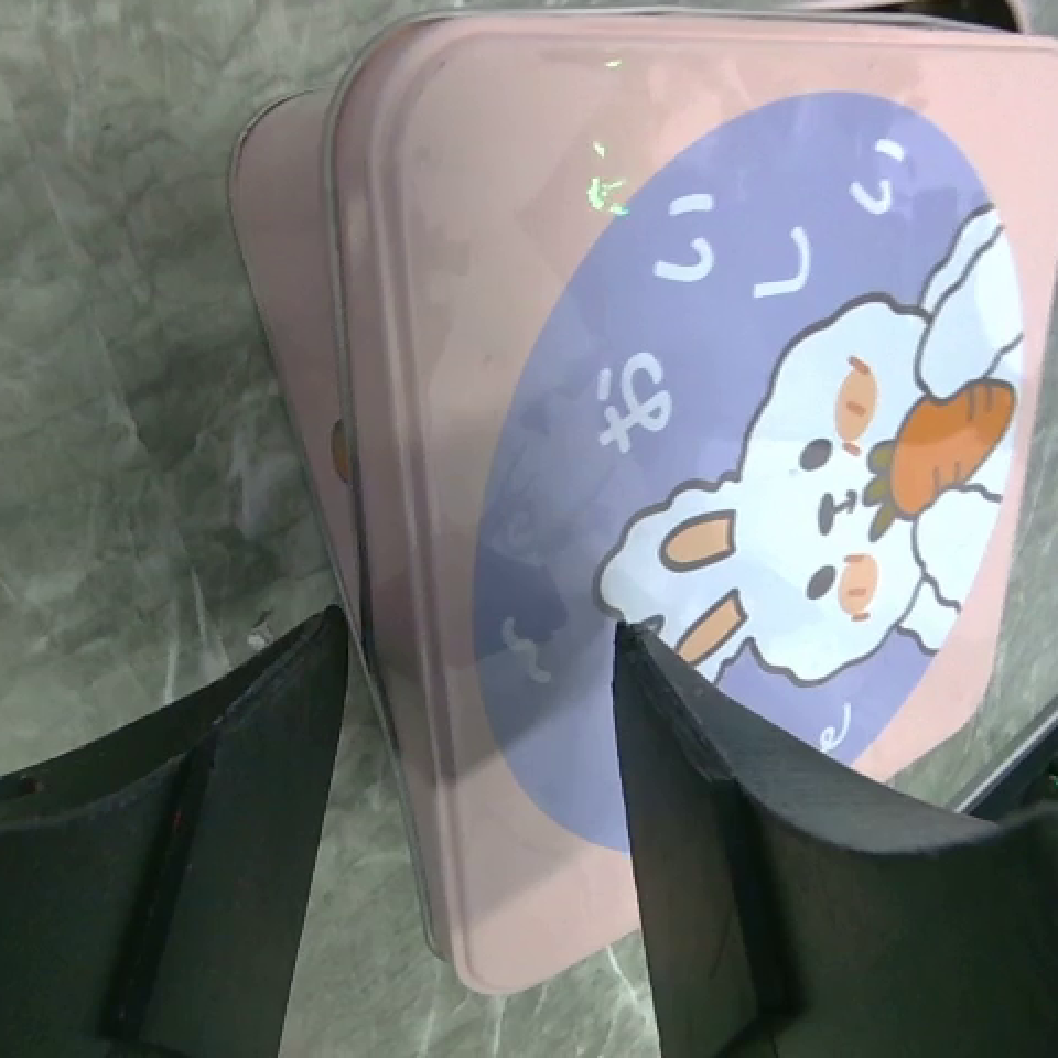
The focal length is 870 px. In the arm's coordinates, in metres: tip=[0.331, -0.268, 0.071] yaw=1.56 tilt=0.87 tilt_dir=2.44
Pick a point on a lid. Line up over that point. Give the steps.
Lid: at (699, 281)
Where the gripper would land: (478, 636)
Gap right in the image ~ 0.036 m
Gap up in the image ~ 0.059 m
Image right, in the arm's axes = (cos(yaw), sin(yaw)) = (cos(1.56), sin(1.56)) = (0.011, 1.000)
Image up, in the arm's axes = (-sin(yaw), cos(yaw)) = (-1.000, 0.011)
Move = gap right * image right + gap up * image up = 0.036 * (0.011, 1.000) + 0.059 * (-1.000, 0.011) = (-0.059, 0.037) m
Goal = tip + move = (0.331, -0.268) + (-0.059, 0.037) = (0.272, -0.231) m
Distance to move = sqrt((-0.059)**2 + 0.037**2) = 0.070 m
Lined up before the move (within 0.02 m)? 0.070 >= 0.02, so no
